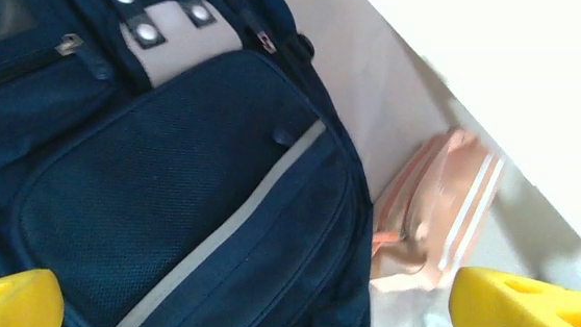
the pink packet at pixel (x=435, y=212) side relative to gripper (left/right) - right
the pink packet at pixel (x=435, y=212) depth along approach from fingertips - 26.9cm
